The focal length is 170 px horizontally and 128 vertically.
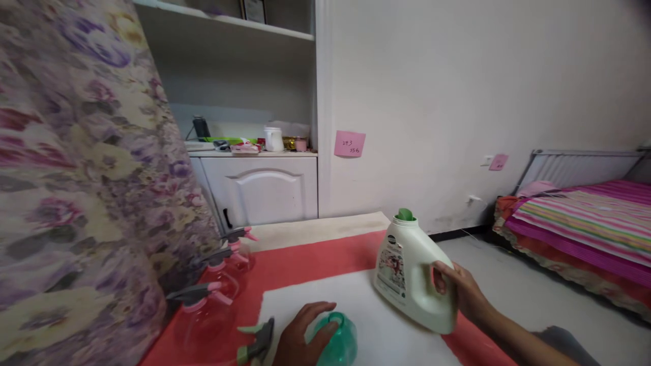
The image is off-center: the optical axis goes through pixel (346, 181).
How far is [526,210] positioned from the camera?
1078 millimetres

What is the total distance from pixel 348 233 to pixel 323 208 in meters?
0.216

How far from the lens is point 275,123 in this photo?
2.728ft

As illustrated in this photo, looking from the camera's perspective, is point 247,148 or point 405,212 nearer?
point 405,212

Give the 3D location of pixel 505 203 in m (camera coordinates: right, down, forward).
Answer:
(1.134, 0.207, 1.181)

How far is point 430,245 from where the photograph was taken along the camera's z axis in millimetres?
358

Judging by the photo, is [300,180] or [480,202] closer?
[300,180]

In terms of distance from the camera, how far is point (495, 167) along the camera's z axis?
1151 mm

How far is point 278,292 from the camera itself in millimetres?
429

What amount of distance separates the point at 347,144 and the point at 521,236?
147.6cm

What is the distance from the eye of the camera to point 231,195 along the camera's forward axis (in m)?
0.690

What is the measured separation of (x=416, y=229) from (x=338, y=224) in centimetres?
45.6

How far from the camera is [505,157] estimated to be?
3.756ft

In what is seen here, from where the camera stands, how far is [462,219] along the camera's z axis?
1320 mm

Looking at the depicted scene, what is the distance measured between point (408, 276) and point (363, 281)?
174 millimetres

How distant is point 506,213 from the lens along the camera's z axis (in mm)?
1173

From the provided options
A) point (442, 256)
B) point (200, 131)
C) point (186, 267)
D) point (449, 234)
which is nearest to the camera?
point (442, 256)

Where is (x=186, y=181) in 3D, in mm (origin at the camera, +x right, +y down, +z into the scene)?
(-491, 1, 507)

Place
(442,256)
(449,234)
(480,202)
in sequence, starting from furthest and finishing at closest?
(449,234)
(480,202)
(442,256)

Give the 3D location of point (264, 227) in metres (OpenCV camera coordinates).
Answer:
(-0.366, 0.270, 0.732)

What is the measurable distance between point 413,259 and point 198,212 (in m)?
0.674

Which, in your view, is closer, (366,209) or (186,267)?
(186,267)

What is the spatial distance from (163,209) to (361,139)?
0.730m
